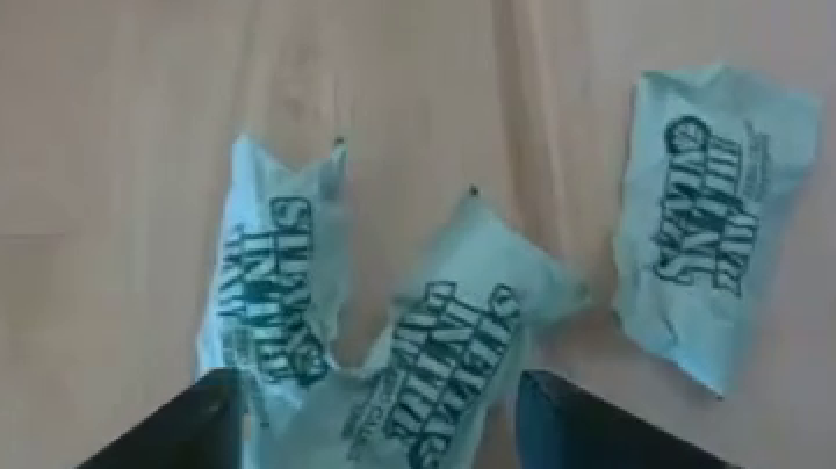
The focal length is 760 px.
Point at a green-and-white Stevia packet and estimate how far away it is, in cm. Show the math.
Location: (721, 159)
Edges: (622, 193), (777, 248)
Apparent span = sqrt((777 - 622)^2 + (248 - 193)^2) = 164 px
Physical span: about 2.7 cm
Depth = focal length * physical span / apparent span = 760 * 2.7 / 164 = 12.5 cm
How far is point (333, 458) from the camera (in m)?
0.115
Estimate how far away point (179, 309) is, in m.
0.129
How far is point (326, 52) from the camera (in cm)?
13.9
